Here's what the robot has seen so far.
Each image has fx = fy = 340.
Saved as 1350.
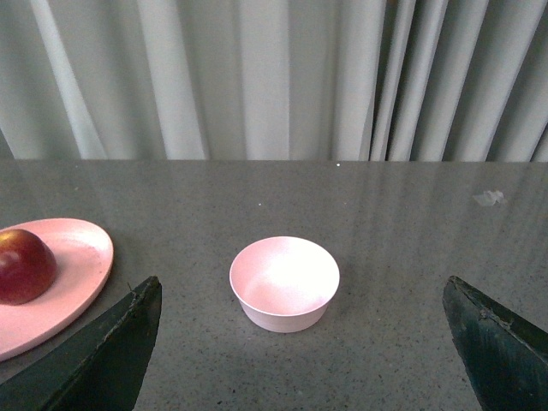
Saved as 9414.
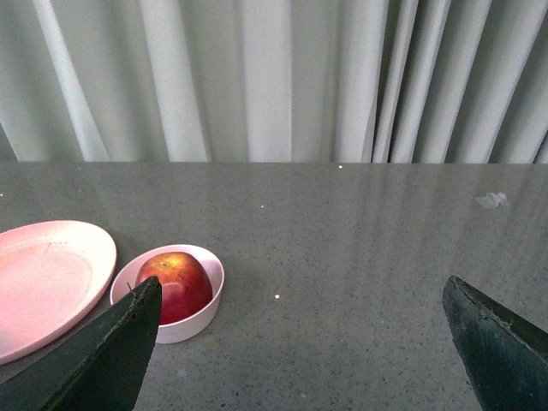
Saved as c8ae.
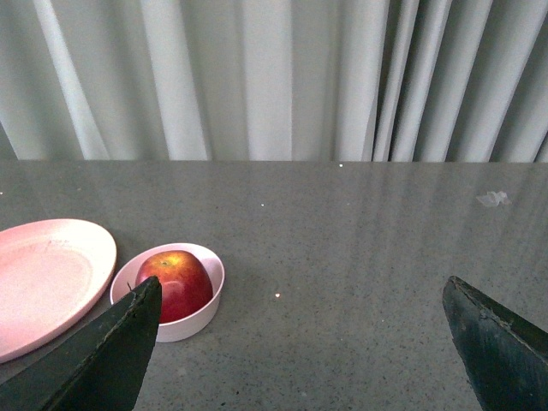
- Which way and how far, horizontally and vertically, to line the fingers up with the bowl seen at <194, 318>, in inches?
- Correction is 3.4 inches to the left and 7.5 inches down.
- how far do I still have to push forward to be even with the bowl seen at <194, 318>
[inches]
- 6.3 inches forward.
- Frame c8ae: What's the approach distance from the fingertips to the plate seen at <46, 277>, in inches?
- It's 9.9 inches.
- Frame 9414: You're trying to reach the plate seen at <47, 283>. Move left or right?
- Confirmed: left.
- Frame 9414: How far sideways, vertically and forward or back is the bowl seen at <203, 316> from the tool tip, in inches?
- You'd move 3.2 inches to the left, 7.7 inches down and 6.6 inches forward.
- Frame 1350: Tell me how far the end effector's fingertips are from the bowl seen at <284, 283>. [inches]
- Around 13.0 inches, I'd say.
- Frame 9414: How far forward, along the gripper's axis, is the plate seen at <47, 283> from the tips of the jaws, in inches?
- Around 9.6 inches forward.
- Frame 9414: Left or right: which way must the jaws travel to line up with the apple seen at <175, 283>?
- Left, as far as I can tell.
